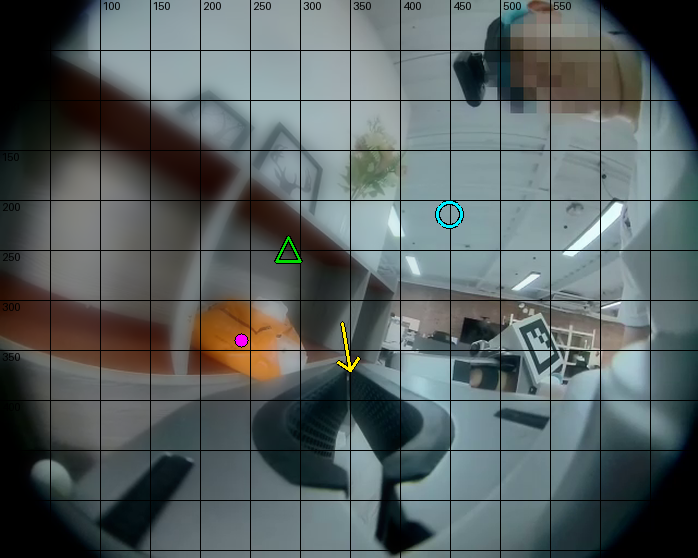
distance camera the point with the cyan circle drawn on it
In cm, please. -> The camera is 225.7 centimetres from the point with the cyan circle drawn on it.
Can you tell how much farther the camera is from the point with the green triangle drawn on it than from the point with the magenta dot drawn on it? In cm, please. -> By about 17.0 centimetres.
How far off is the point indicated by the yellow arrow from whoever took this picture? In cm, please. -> Its depth is about 9.9 centimetres.
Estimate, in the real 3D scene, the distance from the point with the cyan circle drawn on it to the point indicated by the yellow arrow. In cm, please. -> They're about 287.8 centimetres apart.
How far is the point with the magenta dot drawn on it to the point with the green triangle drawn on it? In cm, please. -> I get 22.3 centimetres.
